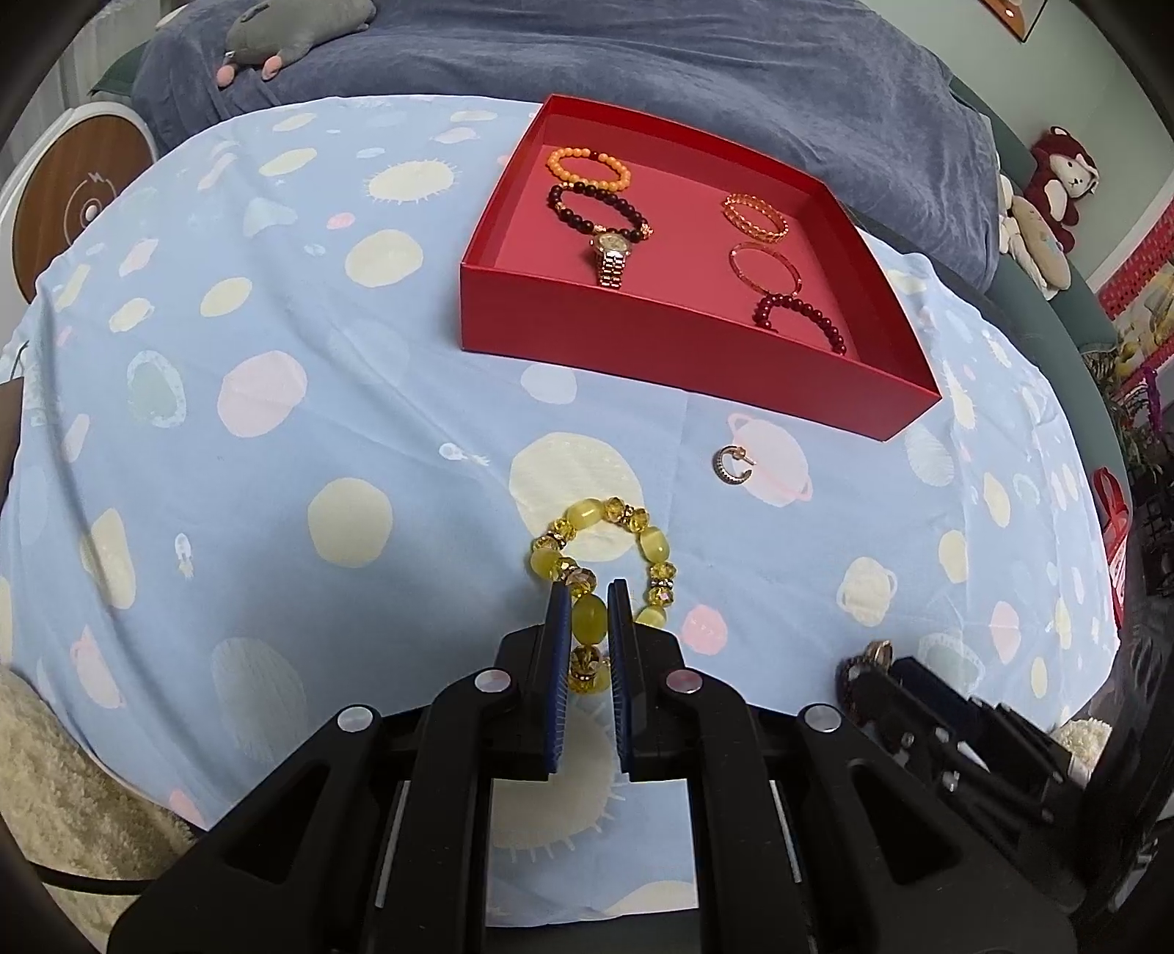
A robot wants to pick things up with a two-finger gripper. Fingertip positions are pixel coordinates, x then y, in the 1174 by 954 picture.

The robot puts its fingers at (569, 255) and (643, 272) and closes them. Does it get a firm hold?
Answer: Yes

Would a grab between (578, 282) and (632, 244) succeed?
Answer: Yes

